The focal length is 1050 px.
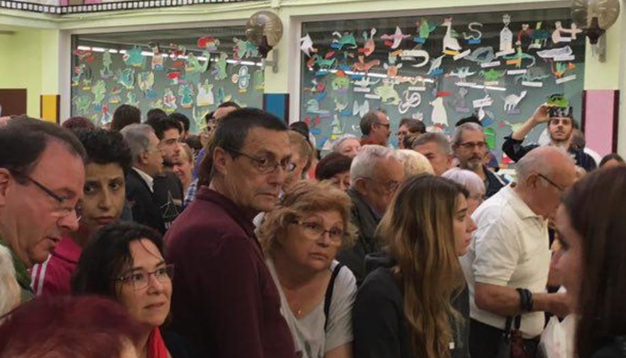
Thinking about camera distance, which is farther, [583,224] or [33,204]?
[33,204]

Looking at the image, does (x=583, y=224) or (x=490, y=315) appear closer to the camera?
(x=583, y=224)

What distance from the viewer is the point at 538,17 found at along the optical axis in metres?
10.5

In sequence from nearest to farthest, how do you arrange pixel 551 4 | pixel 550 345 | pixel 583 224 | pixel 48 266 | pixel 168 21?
pixel 583 224, pixel 48 266, pixel 550 345, pixel 551 4, pixel 168 21

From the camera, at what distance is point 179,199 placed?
258 inches

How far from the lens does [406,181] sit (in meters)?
3.59

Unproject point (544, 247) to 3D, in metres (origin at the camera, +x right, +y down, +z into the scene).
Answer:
(0.94, 0.28, 4.39)

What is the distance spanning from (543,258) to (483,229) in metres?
0.27

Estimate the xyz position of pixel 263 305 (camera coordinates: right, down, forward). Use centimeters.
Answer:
(-13, 34, 281)

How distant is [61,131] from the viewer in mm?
2545

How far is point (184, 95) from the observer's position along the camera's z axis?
513 inches

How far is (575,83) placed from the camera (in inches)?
407

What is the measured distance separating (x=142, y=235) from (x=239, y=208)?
1.61ft

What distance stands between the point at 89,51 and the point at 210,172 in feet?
36.5

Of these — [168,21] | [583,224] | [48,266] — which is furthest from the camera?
[168,21]

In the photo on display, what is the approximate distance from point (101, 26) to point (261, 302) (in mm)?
10992

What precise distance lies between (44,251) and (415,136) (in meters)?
4.93

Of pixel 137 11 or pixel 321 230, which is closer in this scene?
pixel 321 230

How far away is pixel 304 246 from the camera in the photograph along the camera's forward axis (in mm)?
3127

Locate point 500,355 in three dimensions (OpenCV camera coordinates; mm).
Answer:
(761, 722, 4370)

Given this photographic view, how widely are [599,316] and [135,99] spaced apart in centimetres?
1212

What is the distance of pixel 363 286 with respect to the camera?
10.8 feet

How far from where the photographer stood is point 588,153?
8.42 m
